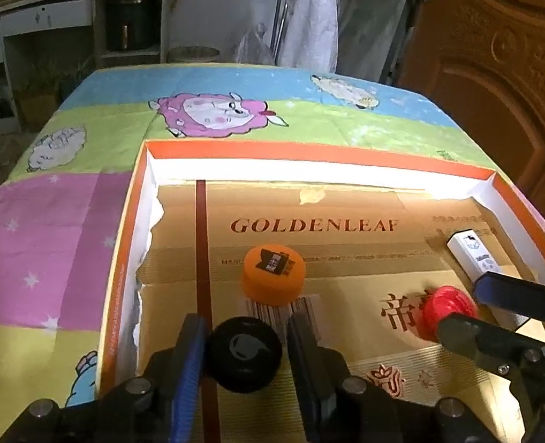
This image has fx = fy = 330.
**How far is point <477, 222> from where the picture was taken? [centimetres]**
Roughly 24.0 cm from the viewpoint.

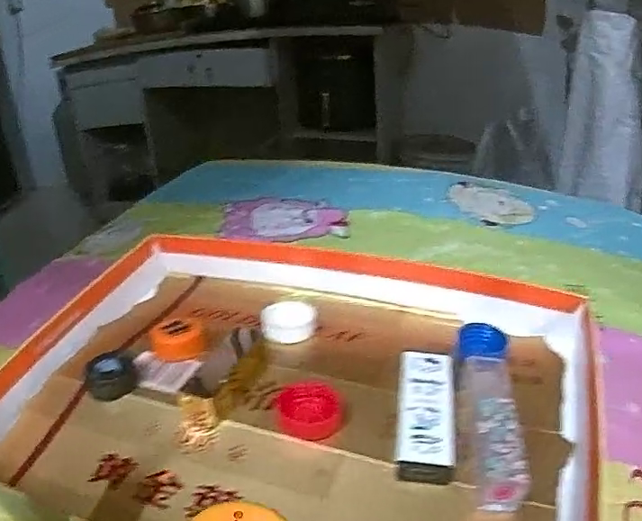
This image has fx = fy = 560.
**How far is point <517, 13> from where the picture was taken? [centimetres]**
Roughly 185.4 cm from the viewpoint.

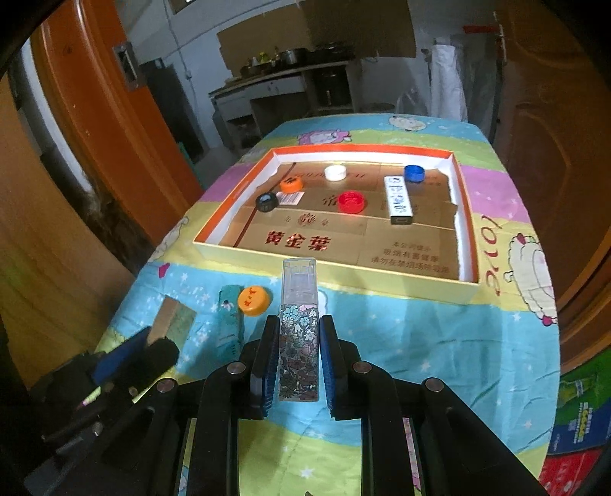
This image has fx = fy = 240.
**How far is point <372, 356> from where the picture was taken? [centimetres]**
Roughly 16.6 cm from the viewpoint.

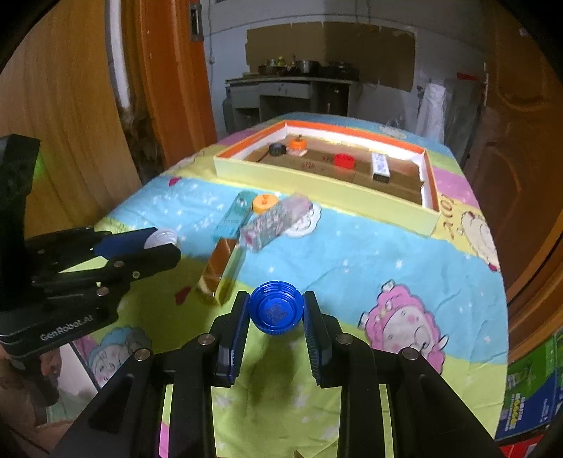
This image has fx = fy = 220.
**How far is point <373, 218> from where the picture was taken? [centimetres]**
Roughly 22.3 cm from the viewpoint.

